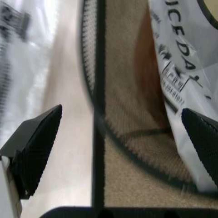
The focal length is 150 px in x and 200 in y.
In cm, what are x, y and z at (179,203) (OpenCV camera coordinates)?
(16.2, 16.4, 33.7)

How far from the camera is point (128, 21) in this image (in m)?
0.487

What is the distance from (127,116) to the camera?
1.435ft

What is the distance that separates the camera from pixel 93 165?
41.5 cm

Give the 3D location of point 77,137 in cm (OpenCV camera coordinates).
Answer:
(-8.3, 5.7, 38.3)

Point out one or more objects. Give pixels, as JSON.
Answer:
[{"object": "bag", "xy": [200, 67]}]

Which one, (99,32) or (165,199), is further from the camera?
(99,32)

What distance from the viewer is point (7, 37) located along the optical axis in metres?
0.254

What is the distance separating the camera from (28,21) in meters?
0.275

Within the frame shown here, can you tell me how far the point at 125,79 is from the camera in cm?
46.2

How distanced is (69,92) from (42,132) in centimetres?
29.8

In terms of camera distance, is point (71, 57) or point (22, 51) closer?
point (22, 51)

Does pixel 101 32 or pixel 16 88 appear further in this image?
pixel 101 32

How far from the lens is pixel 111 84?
1.602ft

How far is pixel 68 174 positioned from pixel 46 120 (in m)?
0.277

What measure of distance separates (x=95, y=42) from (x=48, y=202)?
0.375m

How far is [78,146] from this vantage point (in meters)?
0.382

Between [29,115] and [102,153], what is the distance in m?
0.241
